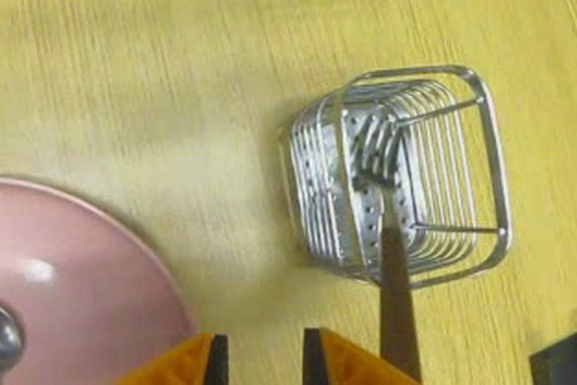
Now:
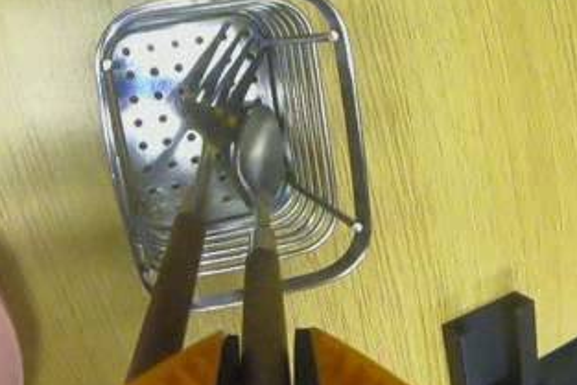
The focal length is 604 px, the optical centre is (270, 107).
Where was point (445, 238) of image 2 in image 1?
[529, 284]
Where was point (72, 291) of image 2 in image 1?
[241, 325]
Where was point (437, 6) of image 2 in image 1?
[517, 99]
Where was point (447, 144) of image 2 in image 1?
[529, 206]
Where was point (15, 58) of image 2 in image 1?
[208, 129]
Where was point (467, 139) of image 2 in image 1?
[543, 202]
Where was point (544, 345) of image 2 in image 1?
out of view
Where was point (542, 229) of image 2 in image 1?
out of view
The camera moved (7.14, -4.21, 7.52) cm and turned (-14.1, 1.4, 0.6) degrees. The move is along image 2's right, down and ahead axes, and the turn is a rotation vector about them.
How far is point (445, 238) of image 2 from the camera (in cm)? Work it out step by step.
In image 1: (529, 284)
Lens distortion: too large to triangulate
Estimated depth ≈ 31.7 cm
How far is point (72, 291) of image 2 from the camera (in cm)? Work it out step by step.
In image 1: (241, 325)
Lens distortion: too large to triangulate
Estimated depth ≈ 26.5 cm
